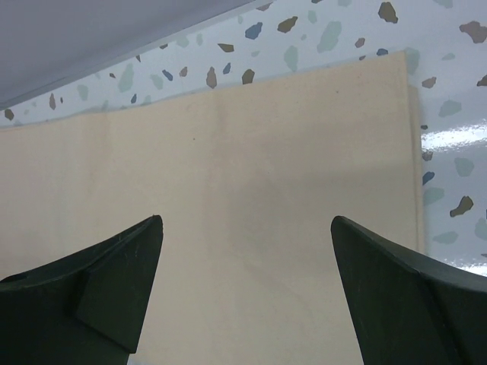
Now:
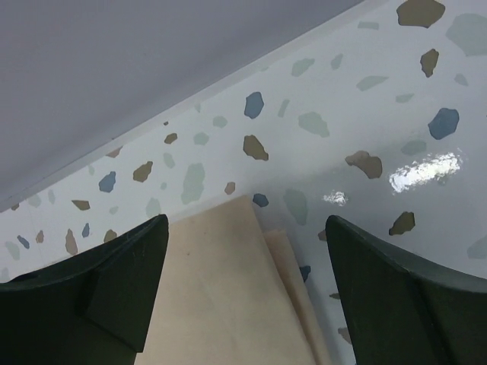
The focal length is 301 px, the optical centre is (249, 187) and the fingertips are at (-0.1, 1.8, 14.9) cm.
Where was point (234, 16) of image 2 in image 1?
out of view
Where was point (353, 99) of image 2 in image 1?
out of view
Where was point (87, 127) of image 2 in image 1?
out of view
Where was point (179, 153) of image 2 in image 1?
[323, 11]
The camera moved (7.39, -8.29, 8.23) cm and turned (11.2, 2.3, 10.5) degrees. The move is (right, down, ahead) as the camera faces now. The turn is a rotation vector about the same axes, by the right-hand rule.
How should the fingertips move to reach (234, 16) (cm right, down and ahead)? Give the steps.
Match in image 1: out of view, so can't triangulate
Depth by eye ≈ 15.1 cm
Right of the camera = (x - centre x) * depth / focal length = (234 - 249) * 15.1 / 301 = -0.8 cm
Down from the camera = (y - centre y) * depth / focal length = (16 - 187) * 15.1 / 301 = -8.6 cm
Offset = (right, down, depth) - fingertips = (-0.8, -8.6, 15.1) - (-0.1, 1.8, 14.9) = (-0.7, -10.4, 0.2) cm
Between the fingers? no
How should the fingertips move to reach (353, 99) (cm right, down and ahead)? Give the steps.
Match in image 1: out of view, so can't triangulate
Depth by eye ≈ 16.1 cm
Right of the camera = (x - centre x) * depth / focal length = (353 - 249) * 16.1 / 301 = 5.6 cm
Down from the camera = (y - centre y) * depth / focal length = (99 - 187) * 16.1 / 301 = -4.7 cm
Offset = (right, down, depth) - fingertips = (5.6, -4.7, 16.1) - (-0.1, 1.8, 14.9) = (5.7, -6.5, 1.2) cm
Between the fingers? no
